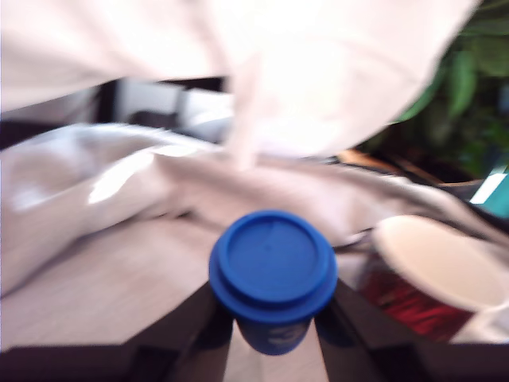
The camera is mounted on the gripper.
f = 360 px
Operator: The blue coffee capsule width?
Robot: About 3.2 cm.
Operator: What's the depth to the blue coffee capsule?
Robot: About 9.5 cm.
